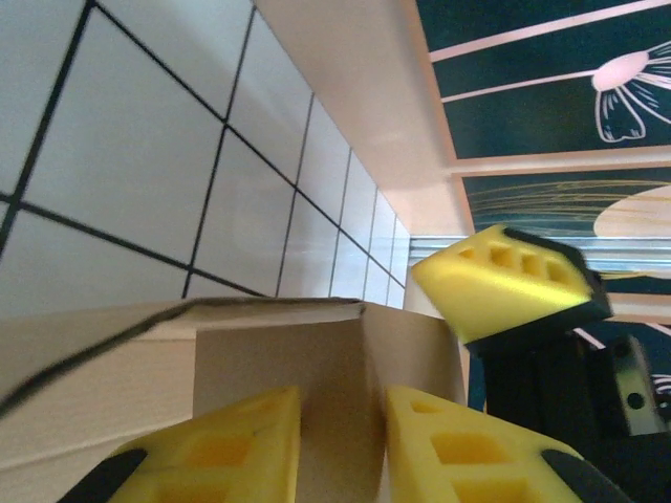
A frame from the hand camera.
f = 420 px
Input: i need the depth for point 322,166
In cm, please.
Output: 40.6
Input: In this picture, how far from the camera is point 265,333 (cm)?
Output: 11.3
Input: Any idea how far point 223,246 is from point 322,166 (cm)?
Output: 16.6
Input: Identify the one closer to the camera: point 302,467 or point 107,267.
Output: point 302,467
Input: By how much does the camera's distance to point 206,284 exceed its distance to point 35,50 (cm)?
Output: 9.5
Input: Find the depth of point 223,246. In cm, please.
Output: 27.5
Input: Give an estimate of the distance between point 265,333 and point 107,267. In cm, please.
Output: 12.4
